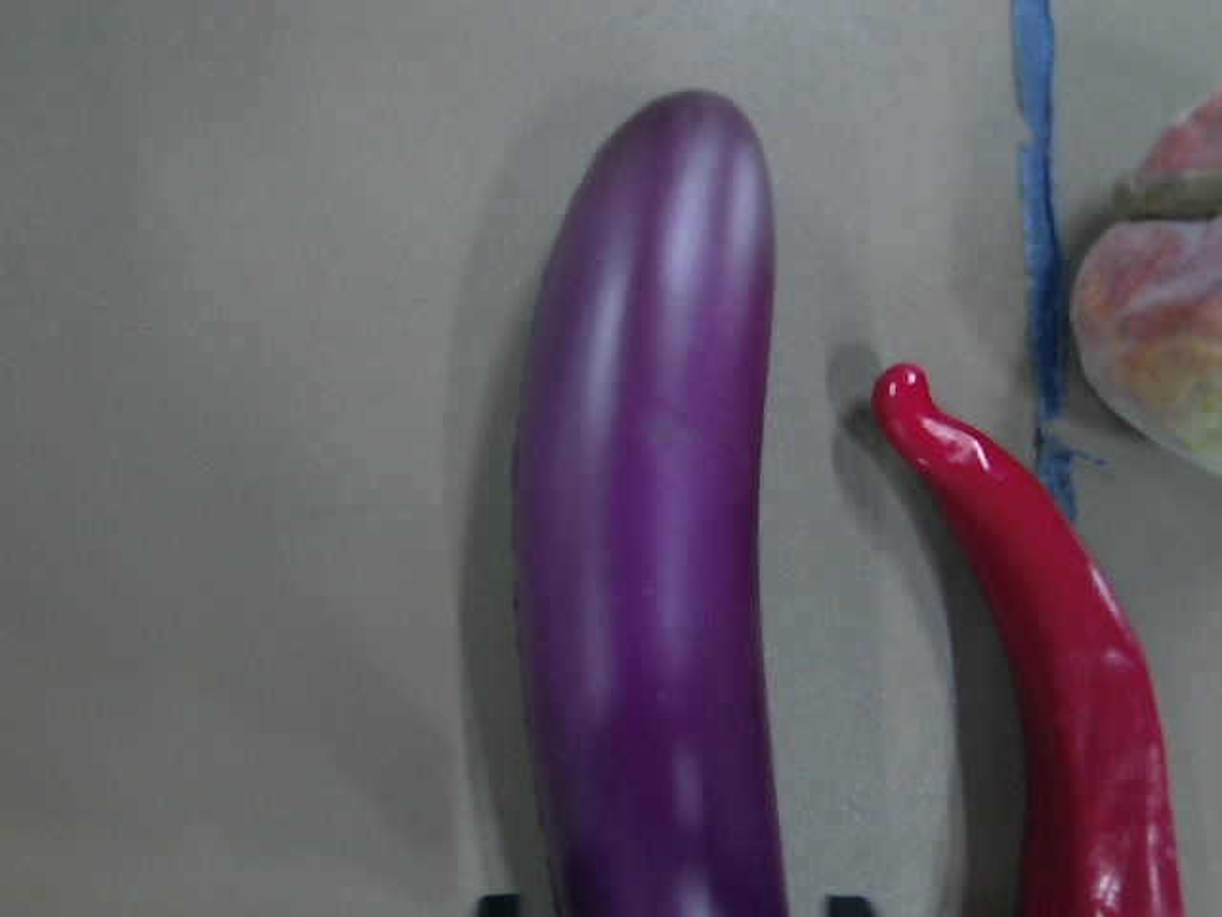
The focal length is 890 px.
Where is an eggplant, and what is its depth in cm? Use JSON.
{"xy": [646, 362], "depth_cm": 14.3}
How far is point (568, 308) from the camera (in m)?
0.149
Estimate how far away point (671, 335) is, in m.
0.144
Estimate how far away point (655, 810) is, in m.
0.138
